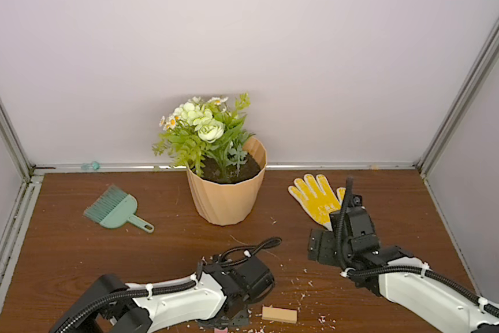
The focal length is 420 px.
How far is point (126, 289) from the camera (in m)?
0.536
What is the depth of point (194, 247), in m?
1.068
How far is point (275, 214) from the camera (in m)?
1.124
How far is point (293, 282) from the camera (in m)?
0.995
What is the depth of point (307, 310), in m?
0.949
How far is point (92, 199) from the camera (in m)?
1.156
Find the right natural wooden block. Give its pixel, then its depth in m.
(283, 314), 0.932 m
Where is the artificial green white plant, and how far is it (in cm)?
(215, 142), 87.6 cm
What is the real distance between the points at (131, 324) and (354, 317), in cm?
62.6
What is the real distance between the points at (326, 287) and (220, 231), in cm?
29.4
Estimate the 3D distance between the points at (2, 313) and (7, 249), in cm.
19.6
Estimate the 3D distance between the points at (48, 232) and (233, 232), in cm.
48.3
